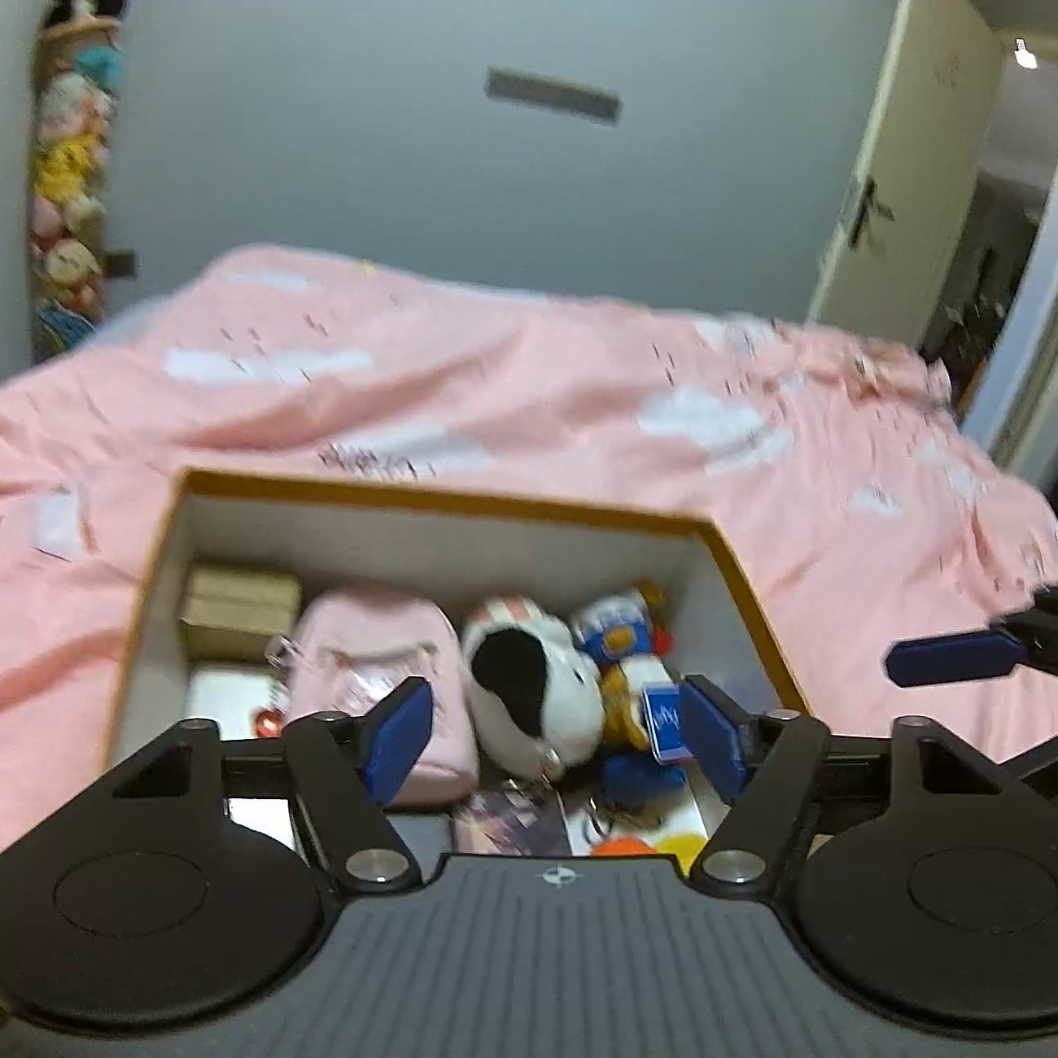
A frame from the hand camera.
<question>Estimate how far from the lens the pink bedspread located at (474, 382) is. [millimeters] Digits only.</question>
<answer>560</answer>
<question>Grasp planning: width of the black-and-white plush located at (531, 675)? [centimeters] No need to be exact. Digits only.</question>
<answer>7</answer>
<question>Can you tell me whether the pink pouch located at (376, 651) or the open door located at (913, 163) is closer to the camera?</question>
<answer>pink pouch</answer>
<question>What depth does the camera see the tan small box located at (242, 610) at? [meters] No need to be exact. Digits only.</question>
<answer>0.27</answer>
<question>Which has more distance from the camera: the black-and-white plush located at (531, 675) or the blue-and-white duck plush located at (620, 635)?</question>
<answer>blue-and-white duck plush</answer>
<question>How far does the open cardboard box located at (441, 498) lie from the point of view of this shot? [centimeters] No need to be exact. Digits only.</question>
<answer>30</answer>
